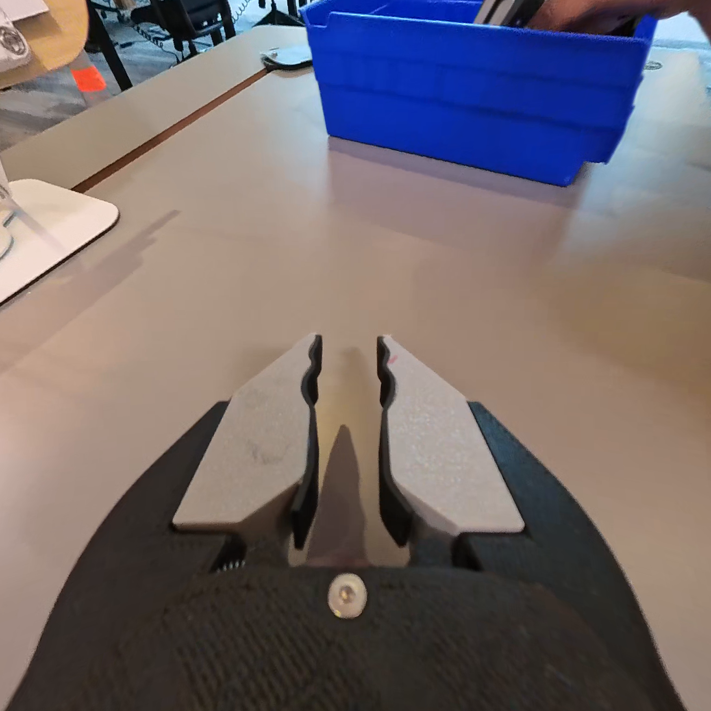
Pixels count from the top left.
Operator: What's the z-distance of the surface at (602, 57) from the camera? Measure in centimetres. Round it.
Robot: 23
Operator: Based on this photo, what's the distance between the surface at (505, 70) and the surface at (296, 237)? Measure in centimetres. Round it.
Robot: 21
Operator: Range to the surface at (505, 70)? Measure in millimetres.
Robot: 266
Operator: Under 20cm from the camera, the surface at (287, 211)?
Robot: no
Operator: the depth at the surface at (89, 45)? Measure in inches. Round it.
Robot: 131
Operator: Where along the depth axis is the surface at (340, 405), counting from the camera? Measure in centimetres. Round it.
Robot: 19
